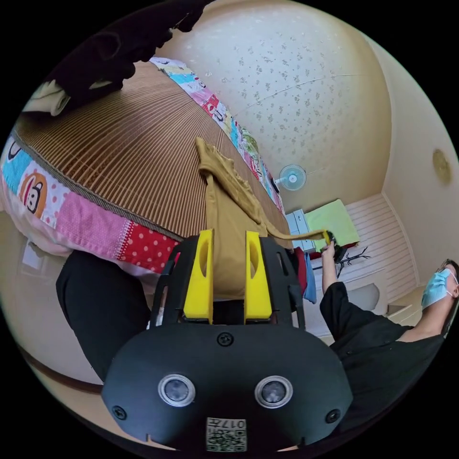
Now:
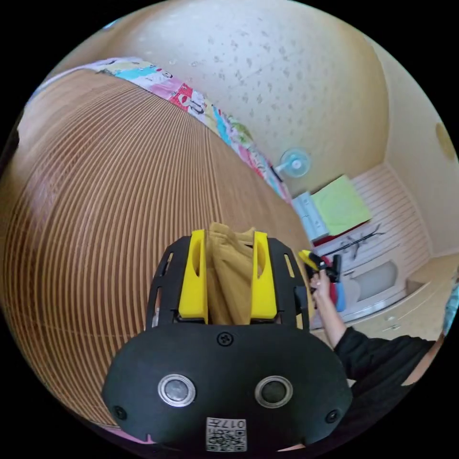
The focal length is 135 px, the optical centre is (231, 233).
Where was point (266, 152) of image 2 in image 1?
[269, 165]
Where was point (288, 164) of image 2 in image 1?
[285, 178]
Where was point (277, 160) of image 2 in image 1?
[277, 174]
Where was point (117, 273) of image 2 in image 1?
[170, 161]
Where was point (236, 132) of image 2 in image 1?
[245, 142]
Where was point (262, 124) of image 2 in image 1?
[269, 140]
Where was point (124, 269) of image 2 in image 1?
[173, 162]
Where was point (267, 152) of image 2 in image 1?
[269, 165]
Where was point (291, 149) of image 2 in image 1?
[290, 166]
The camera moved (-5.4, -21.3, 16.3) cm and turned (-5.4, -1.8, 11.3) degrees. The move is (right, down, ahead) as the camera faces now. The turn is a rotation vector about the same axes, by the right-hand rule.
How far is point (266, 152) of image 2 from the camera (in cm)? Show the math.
Match in image 1: (269, 165)
Lens distortion: too large to triangulate
Estimated depth ~ 137.6 cm
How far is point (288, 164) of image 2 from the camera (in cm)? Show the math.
Match in image 1: (285, 178)
Lens distortion: too large to triangulate
Estimated depth ~ 132.6 cm
